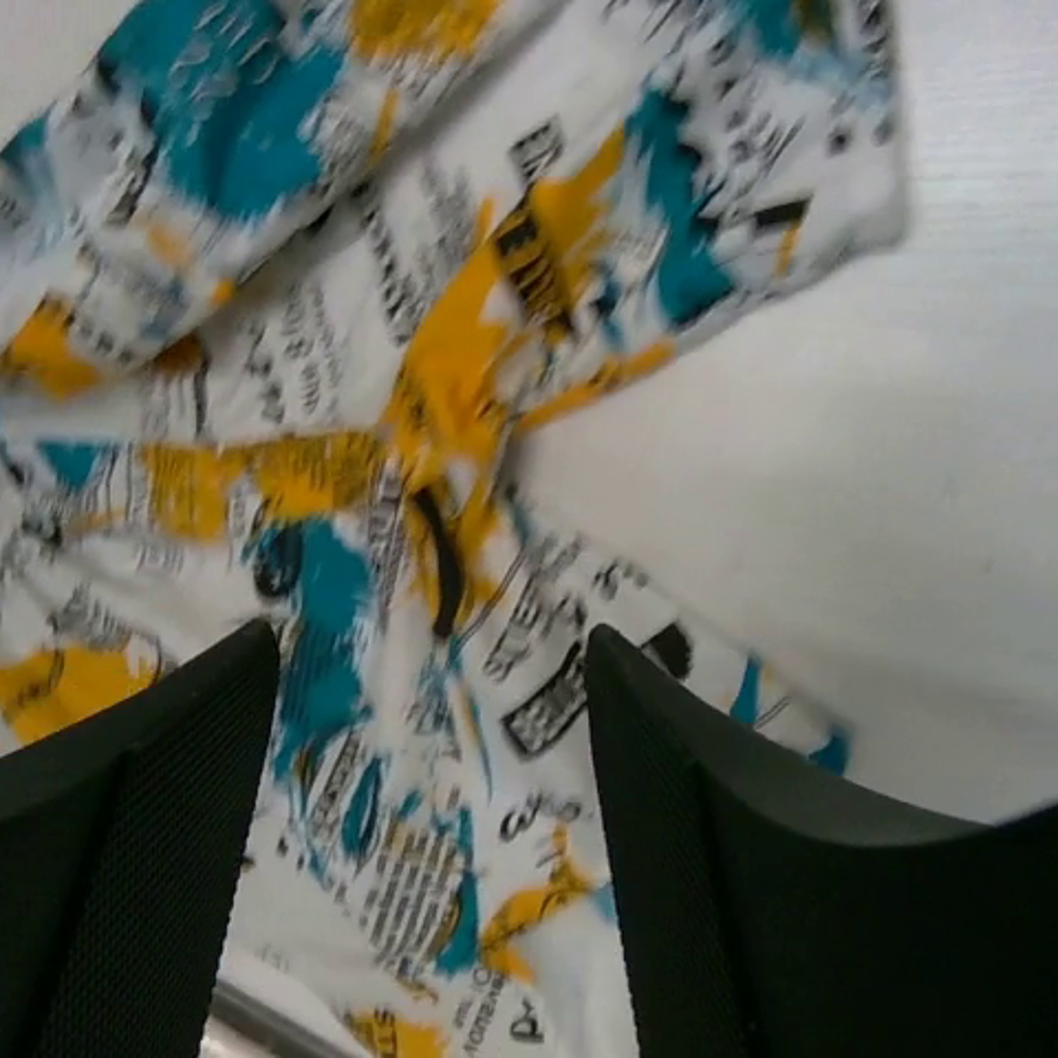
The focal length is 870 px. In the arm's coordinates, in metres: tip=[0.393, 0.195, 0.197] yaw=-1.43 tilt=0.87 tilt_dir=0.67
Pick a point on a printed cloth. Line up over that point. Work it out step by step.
Printed cloth: pixel (252, 314)
Spot straight below the gripper: (717, 518)
Gap right in the picture ≈ -0.209 m
Gap up in the picture ≈ 0.078 m
Picture right, in the arm's axes = (cos(yaw), sin(yaw)) = (cos(-1.43), sin(-1.43)) = (0.140, -0.990)
Picture up, in the arm's axes = (-sin(yaw), cos(yaw)) = (0.990, 0.140)
Move = gap right · picture right + gap up · picture up = -0.209 · (0.140, -0.990) + 0.078 · (0.990, 0.140) = (0.048, 0.218) m
New position = tip + move = (0.393, 0.195) + (0.048, 0.218) = (0.441, 0.413) m
Length of the move = √(0.048² + 0.218²) = 0.223 m
Already lined up (within 0.02 m)? 0.223 ≥ 0.02, so no
